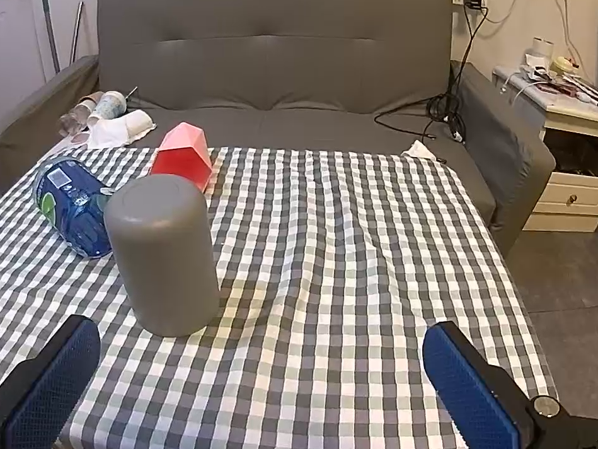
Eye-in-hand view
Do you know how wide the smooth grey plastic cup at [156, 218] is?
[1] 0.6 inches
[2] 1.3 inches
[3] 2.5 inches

3

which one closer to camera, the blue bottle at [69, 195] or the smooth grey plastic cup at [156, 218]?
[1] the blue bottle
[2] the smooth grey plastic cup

2

